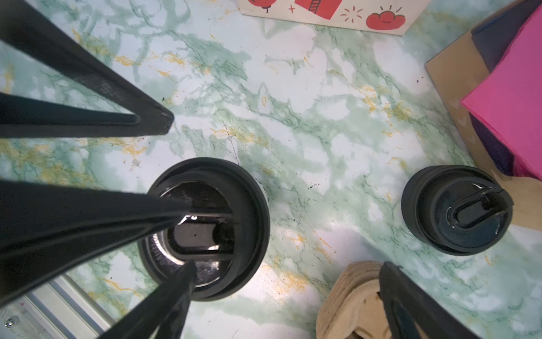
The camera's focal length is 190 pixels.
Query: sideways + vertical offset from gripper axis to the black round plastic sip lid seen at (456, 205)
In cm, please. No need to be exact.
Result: right: 17 centimetres; down: 3 centimetres
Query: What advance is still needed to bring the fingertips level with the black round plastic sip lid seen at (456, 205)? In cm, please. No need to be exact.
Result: ~9 centimetres
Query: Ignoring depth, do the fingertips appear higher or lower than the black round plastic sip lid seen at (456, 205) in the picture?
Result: lower
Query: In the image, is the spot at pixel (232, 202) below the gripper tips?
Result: no
